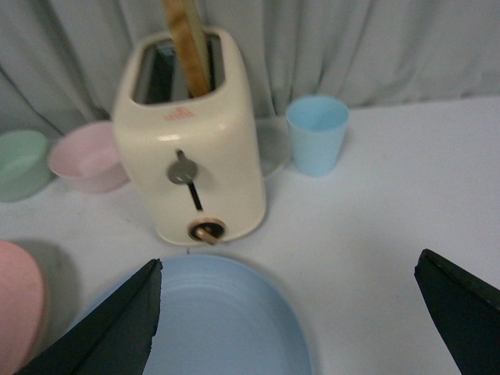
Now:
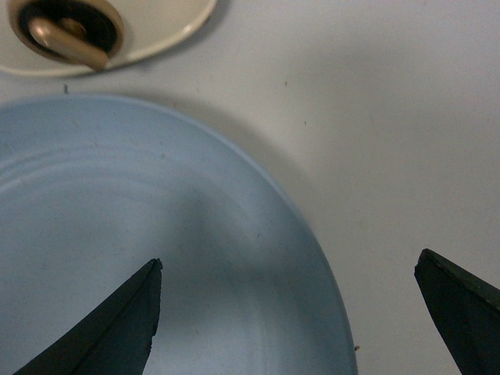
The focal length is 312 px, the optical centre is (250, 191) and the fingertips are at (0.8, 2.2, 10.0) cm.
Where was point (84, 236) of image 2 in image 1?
[192, 320]
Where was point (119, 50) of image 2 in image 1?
[221, 237]
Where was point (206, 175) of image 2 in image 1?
[252, 294]
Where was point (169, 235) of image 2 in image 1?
[233, 322]
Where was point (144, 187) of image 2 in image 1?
[223, 298]
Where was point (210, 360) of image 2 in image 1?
out of view
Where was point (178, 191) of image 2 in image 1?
[238, 301]
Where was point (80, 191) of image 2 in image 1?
[192, 298]
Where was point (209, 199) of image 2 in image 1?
[253, 306]
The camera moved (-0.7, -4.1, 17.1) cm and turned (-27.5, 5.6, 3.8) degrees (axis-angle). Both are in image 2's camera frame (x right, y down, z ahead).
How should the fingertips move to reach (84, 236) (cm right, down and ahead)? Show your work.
Same point in image 1: (192, 320)
Lens distortion: small
Corrected for the turn = (192, 320) rotated by (27.5, -5.6, -3.8) degrees = (168, 169)
Parallax in x = 168 - 84 = 84 px
Pixels from centre = 168 - 250 = -82 px
Depth = (focal length * move right - pixels from centre * move ahead) / parallax = (312 * (-0.7) - (-82) * 17.1) / 84 = (-218.4 - (-1402.2)) / 84 = 1183.8 / 84 = 14.1 cm
Right of the camera = (x - centre x) * depth / focal length = (84 - 250) * 14.1 / 312 = -7.5 cm
Down from the camera = (y - centre y) * depth / focal length = (236 - 191) * 14.1 / 312 = 2.0 cm
Offset = (right, down, depth) - fingertips = (-7.5, 2.0, 14.1) - (0.8, 2.2, 10.0) = (-8.3, -0.2, 4.1) cm
If I closed now, would that point be between the fingertips? no
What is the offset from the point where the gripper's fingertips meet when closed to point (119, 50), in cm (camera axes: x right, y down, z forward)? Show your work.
Same point in image 1: (221, 237)
Lens distortion: small
Corrected for the turn = (221, 237) rotated by (27.5, -5.6, -3.8) degrees = (185, 86)
Parallax in x = 185 - 119 = 66 px
Pixels from centre = 185 - 250 = -65 px
Depth = (focal length * move right - pixels from centre * move ahead) / parallax = (312 * (-0.7) - (-65) * 17.1) / 66 = (-218.4 - (-1111.5)) / 66 = 893.1 / 66 = 13.5 cm
Right of the camera = (x - centre x) * depth / focal length = (119 - 250) * 13.5 / 312 = -5.7 cm
Down from the camera = (y - centre y) * depth / focal length = (50 - 191) * 13.5 / 312 = -6.1 cm
Offset = (right, down, depth) - fingertips = (-5.7, -6.1, 13.5) - (0.8, 2.2, 10.0) = (-6.5, -8.3, 3.5) cm
If I closed now, would that point be between the fingertips? no
